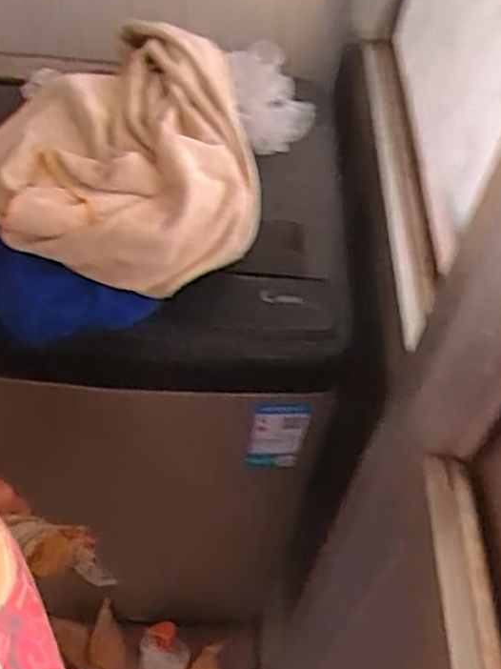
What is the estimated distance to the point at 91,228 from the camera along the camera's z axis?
2.210ft

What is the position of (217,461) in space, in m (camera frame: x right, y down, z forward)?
(-0.042, 0.162, 0.915)

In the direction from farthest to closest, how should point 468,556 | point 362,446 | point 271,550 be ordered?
point 271,550
point 362,446
point 468,556

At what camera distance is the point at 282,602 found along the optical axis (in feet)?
3.590

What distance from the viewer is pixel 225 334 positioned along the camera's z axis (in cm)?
78.3

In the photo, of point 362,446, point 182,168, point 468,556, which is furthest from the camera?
point 362,446

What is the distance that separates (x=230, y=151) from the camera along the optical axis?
30.64 inches

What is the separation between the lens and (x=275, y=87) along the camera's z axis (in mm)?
946

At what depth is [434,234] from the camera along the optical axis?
0.814 m

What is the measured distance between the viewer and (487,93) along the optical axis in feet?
2.948

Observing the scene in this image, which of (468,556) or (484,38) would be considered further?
(484,38)

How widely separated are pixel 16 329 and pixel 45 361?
0.151 ft

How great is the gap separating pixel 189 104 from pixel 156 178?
123 mm

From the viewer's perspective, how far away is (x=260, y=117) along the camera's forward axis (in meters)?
0.946

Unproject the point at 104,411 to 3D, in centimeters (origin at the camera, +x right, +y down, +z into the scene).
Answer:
(-17.0, 8.9, 83.0)

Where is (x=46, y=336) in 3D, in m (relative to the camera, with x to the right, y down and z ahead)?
(-0.216, 0.003, 0.760)

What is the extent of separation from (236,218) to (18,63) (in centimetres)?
52.5

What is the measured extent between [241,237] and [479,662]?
0.455 meters

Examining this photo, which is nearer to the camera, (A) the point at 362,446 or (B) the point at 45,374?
(B) the point at 45,374

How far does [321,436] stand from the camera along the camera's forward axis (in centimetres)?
87.7

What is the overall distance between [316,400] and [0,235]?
38.6cm

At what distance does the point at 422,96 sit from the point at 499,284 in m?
0.544

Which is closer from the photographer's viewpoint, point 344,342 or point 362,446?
point 344,342
